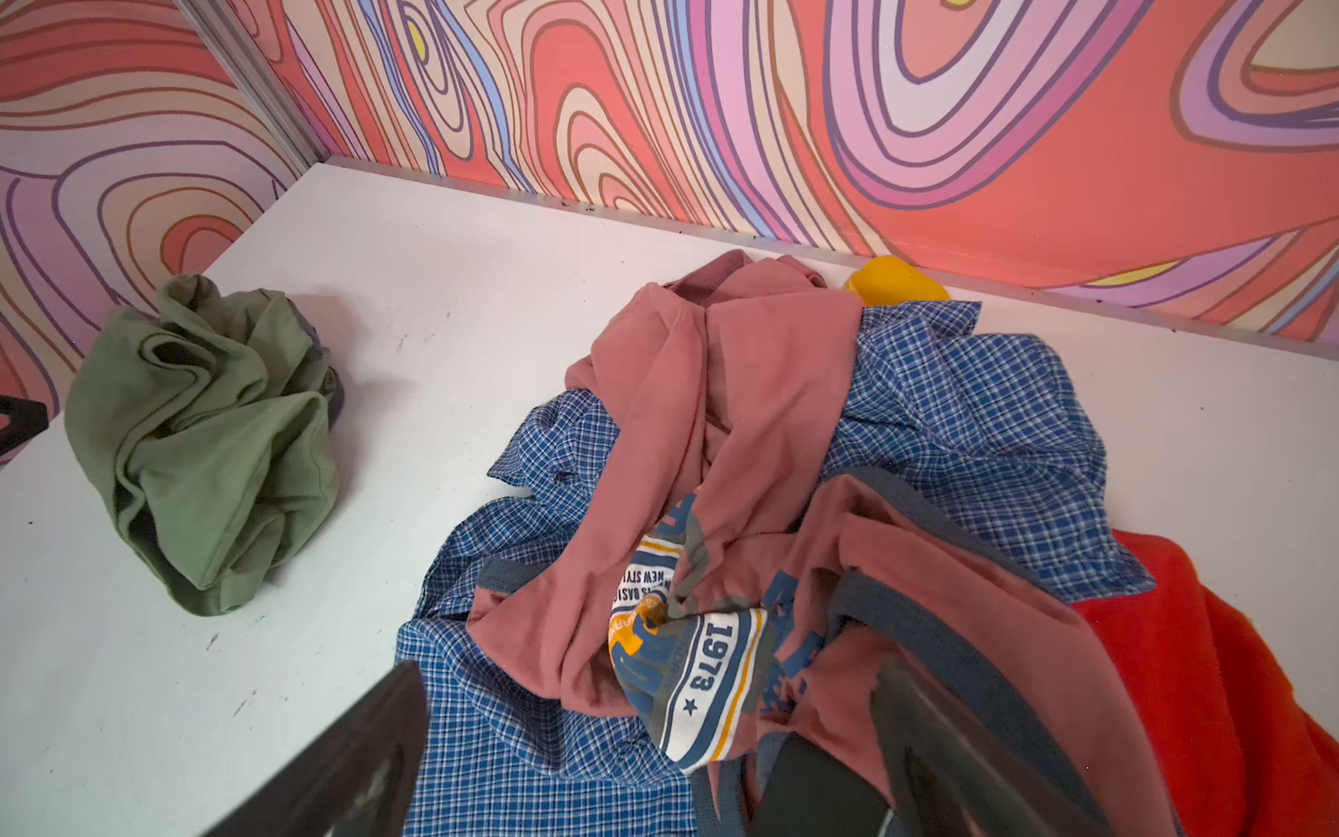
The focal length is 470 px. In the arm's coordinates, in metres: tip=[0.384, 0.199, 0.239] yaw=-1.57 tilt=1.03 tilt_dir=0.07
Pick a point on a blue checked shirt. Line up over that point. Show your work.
Blue checked shirt: pixel (963, 413)
Where the gripper would land: (676, 710)
Gap right in the image ≈ 0.148 m
Gap up in the image ≈ 0.113 m
Image right, in the arm's axes = (cos(yaw), sin(yaw)) = (cos(-1.57), sin(-1.57)) = (0.001, -1.000)
Image up, in the arm's axes = (-sin(yaw), cos(yaw)) = (1.000, 0.001)
Move = gap right × image right + gap up × image up = 0.148 × (0.001, -1.000) + 0.113 × (1.000, 0.001) = (0.113, -0.148) m
New position = tip + move = (0.384, 0.199) + (0.113, -0.148) = (0.497, 0.051) m
Length of the move = √(0.113² + (-0.148)²) = 0.186 m
Lined up before moving (within 0.02 m)? 0.186 ≥ 0.02, so no
